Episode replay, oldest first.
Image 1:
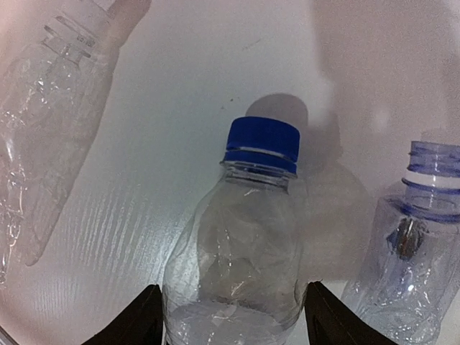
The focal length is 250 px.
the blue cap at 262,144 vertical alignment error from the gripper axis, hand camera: up by 6 centimeters
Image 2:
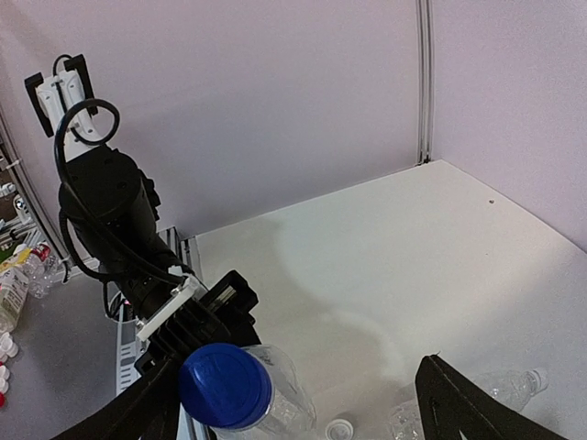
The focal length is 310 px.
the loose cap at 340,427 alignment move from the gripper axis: right by 5 centimeters, then down by 27 centimeters
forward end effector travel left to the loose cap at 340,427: 12 centimeters
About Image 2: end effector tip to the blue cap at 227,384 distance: 2 centimeters
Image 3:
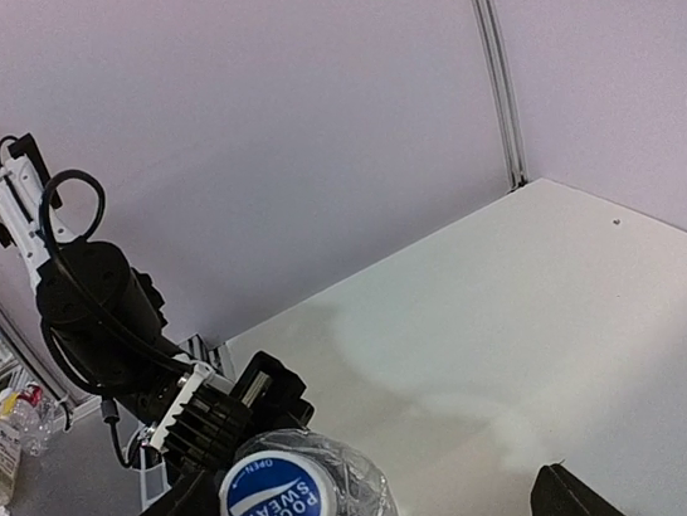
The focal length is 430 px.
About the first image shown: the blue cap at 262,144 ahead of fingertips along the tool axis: 3 centimeters
